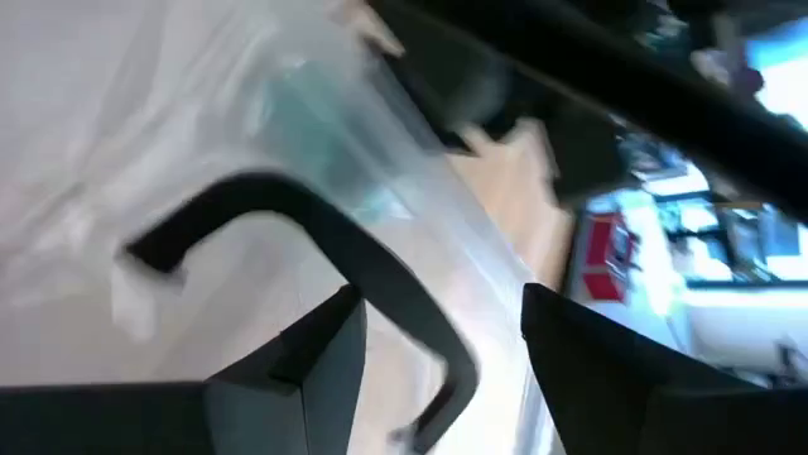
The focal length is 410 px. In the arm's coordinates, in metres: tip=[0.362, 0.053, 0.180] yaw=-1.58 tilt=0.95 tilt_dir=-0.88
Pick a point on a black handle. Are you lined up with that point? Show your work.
Black handle: pixel (254, 191)
Going straight down, the gripper lands at: (189, 302)
Offset right in the picture ~ 0.036 m
Offset up in the picture ~ 0.075 m
Picture right, in the arm's axes = (cos(yaw), sin(yaw)) = (cos(-1.58), sin(-1.58)) = (-0.009, -1.000)
Picture up, in the arm's axes = (-sin(yaw), cos(yaw)) = (1.000, -0.009)
Move = offset right * picture right + offset up * picture up = 0.036 * (-0.009, -1.000) + 0.075 * (1.000, -0.009) = (0.075, -0.037) m
Target = tip + move = (0.362, 0.053) + (0.075, -0.037) = (0.437, 0.016) m
Length of the move = sqrt(0.075**2 + (-0.037)**2) = 0.084 m
Lined up (within 0.02 m)? 0.084 >= 0.02, so no
